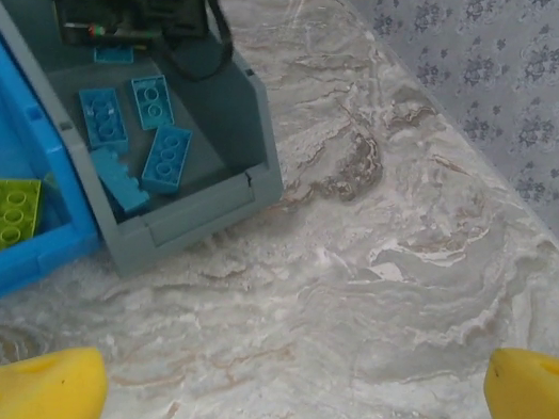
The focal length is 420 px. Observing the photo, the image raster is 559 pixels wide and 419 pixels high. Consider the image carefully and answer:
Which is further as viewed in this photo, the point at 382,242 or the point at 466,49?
the point at 466,49

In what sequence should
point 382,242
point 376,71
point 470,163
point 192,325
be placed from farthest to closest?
1. point 376,71
2. point 470,163
3. point 382,242
4. point 192,325

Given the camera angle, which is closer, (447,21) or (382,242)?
(382,242)

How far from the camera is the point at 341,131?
49.4 centimetres

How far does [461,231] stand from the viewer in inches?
18.37

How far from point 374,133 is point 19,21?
1.227 feet

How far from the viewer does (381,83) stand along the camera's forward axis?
0.560 meters

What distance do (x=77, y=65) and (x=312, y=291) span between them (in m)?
0.327

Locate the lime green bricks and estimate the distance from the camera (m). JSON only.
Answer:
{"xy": [9, 214], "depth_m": 0.319}

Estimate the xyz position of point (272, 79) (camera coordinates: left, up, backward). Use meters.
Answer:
(0.008, 0.156, -0.506)

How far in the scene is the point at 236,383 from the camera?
1.068 ft

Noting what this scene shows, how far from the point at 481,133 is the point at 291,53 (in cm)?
30.7

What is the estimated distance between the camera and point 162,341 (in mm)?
327

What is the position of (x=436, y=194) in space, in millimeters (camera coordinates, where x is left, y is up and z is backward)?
(-184, 17, -485)

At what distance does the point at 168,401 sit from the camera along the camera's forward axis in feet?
1.007

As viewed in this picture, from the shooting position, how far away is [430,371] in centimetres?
37.3

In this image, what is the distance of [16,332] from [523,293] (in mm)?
478

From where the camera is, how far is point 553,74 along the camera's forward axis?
0.507 metres
